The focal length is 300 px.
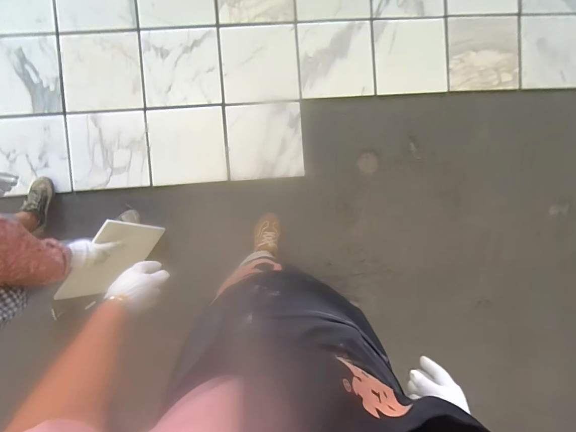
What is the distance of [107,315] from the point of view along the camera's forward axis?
44.3 centimetres

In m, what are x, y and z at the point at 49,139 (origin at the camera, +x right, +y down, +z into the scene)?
(-0.884, -0.282, 1.117)

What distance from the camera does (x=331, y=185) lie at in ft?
4.330

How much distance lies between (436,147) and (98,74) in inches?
54.01

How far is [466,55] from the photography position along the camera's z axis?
3.986 feet

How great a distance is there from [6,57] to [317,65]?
112.8cm

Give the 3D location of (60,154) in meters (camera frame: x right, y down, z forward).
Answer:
(-0.848, -0.230, 1.124)

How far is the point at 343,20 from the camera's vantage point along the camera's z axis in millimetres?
1185

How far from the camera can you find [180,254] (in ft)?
3.889

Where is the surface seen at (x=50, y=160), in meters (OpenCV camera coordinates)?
(-0.884, -0.205, 1.122)

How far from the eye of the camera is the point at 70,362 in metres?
0.361

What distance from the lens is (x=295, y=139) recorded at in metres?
1.207

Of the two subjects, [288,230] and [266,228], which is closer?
[266,228]

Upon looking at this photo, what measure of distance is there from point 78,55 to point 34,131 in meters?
0.326

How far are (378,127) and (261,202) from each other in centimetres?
57.9

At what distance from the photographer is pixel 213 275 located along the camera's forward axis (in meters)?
1.216

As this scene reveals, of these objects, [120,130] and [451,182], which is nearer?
[120,130]

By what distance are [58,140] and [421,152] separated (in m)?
1.430

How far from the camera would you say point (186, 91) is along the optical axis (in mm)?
1176

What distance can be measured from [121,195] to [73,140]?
10.09 inches
